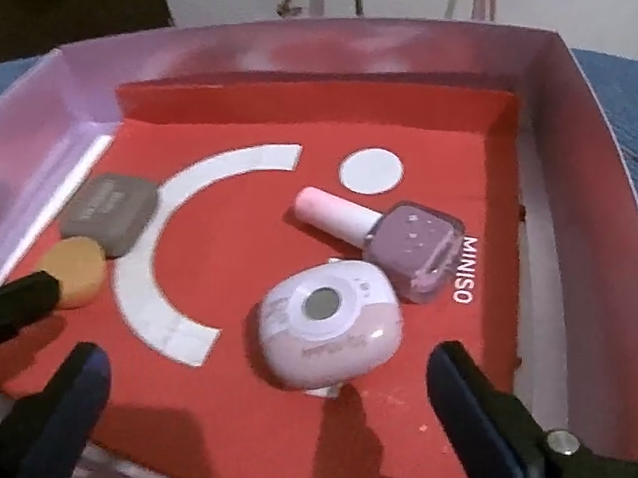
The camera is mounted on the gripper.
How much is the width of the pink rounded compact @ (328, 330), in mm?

52mm

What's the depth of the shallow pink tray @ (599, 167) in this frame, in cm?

13.8cm

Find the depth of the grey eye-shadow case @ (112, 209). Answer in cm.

23.2cm

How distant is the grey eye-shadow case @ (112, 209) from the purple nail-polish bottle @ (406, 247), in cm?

14.6cm

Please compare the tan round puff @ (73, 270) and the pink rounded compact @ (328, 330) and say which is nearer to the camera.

the pink rounded compact

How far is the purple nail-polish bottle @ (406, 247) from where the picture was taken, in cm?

17.7cm

